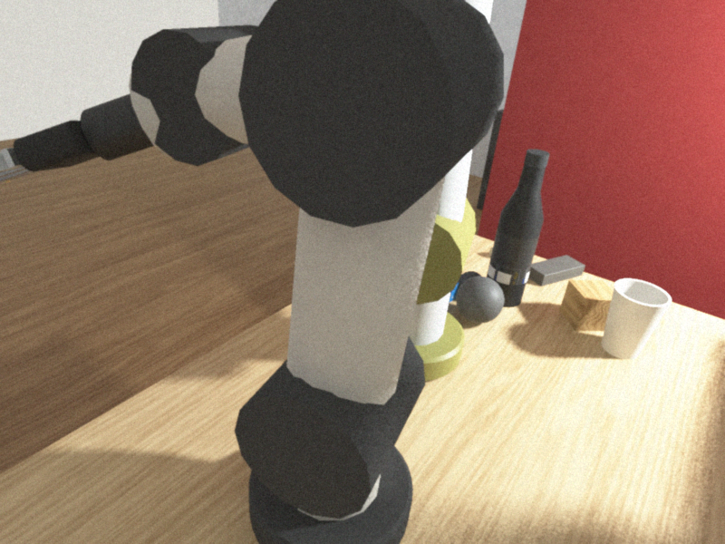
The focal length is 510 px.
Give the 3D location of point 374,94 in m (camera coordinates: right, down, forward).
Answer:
(0.005, -0.077, 0.220)

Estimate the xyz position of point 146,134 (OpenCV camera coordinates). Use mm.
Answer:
(-198, -126, 465)

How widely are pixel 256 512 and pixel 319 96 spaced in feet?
1.096

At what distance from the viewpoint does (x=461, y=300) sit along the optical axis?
2.311ft

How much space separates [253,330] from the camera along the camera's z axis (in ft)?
2.209

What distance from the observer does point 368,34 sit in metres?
0.211

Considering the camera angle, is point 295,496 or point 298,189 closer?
point 298,189

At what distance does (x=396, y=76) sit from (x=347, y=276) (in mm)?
118

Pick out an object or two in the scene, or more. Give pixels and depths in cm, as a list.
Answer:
- ball (479, 299): 68.9 cm
- block (586, 305): 70.8 cm
- bottle (519, 230): 71.0 cm
- cup (633, 316): 64.4 cm

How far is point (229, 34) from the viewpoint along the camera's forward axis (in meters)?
0.429

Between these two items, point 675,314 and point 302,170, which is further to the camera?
point 675,314

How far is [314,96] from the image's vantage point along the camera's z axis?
0.762ft

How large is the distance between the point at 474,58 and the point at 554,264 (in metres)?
0.683

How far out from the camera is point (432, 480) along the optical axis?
0.490 m

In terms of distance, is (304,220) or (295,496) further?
(295,496)

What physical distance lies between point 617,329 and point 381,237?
0.515 metres

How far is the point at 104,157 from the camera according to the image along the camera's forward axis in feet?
1.575

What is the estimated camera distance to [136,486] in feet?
1.506
